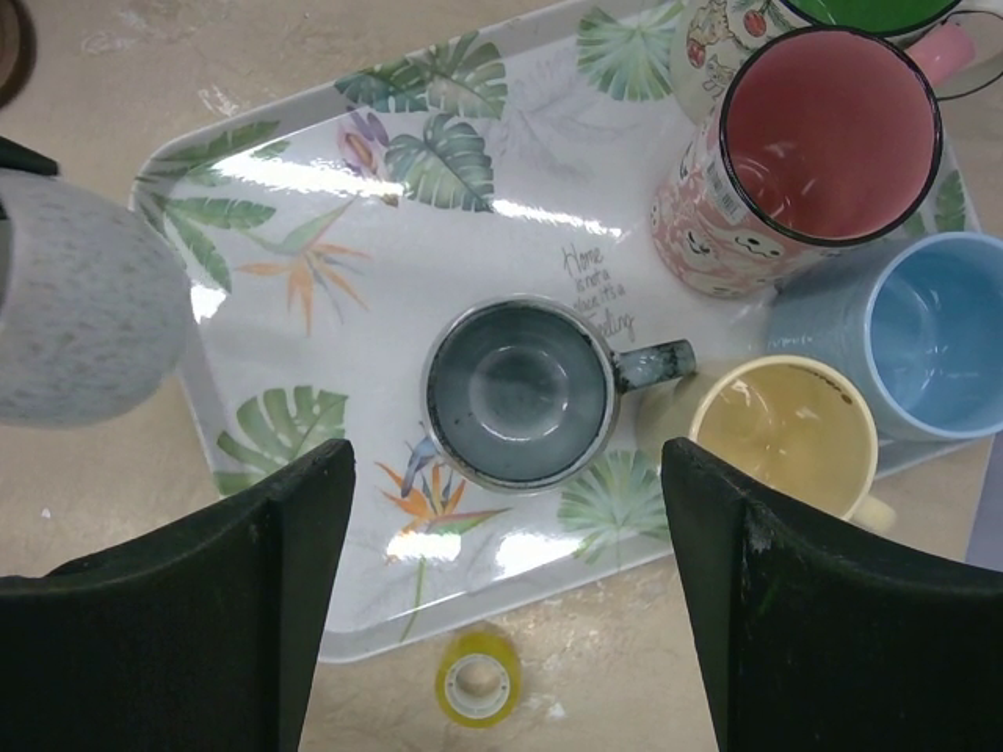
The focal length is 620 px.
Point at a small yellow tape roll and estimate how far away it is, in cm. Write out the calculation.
Location: (475, 650)
Edges: (436, 679), (519, 679)
Span in pixels = 519 - 436 = 83 px
Real span: about 4.6 cm
Depth = focal length * real span / span in pixels = 620 * 4.6 / 83 = 34.4 cm
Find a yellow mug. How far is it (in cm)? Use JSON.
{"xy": [785, 419], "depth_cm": 31.6}
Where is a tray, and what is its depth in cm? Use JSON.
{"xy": [339, 218], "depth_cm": 35.1}
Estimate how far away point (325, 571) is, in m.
0.13
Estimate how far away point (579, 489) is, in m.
0.35
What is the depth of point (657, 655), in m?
0.35
